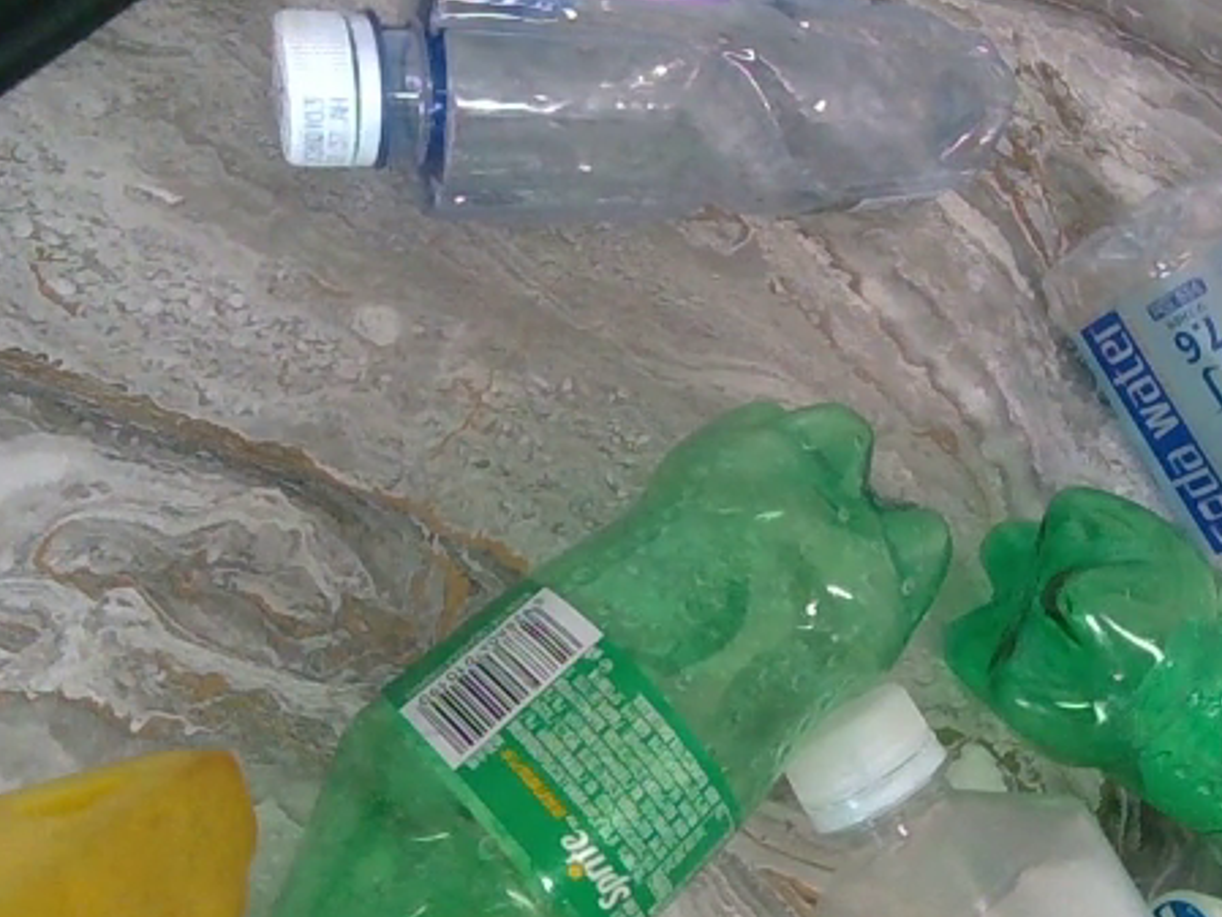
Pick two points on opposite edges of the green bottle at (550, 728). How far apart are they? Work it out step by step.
Real span ≈ 5.6 cm
Opposite edges: (458, 636), (694, 872)
Span in the image = √((694 - 458)² + (872 - 636)²) = 334 px
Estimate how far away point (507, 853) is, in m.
0.16
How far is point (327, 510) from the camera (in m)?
0.22
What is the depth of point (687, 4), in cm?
24.4
